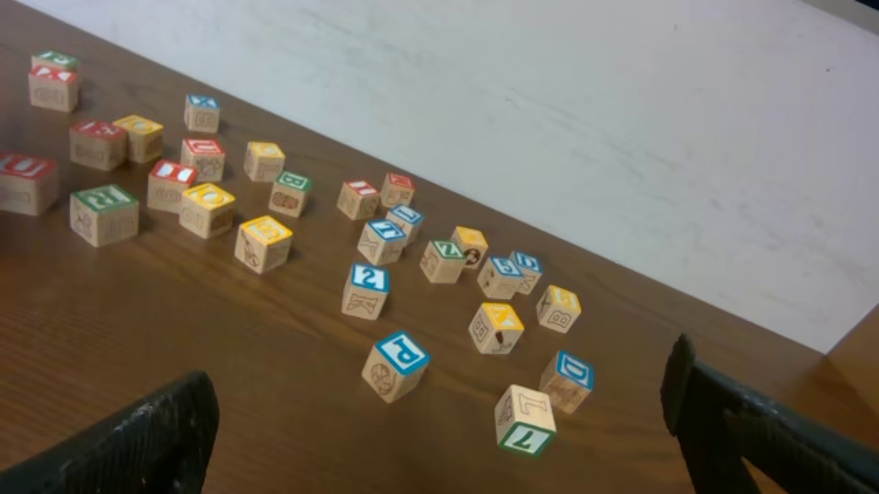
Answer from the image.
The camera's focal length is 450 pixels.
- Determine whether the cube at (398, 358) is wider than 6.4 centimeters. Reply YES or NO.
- NO
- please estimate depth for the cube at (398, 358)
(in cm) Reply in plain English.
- Seen from the camera, the cube at (398, 358) lies at a depth of 29.1 centimeters.
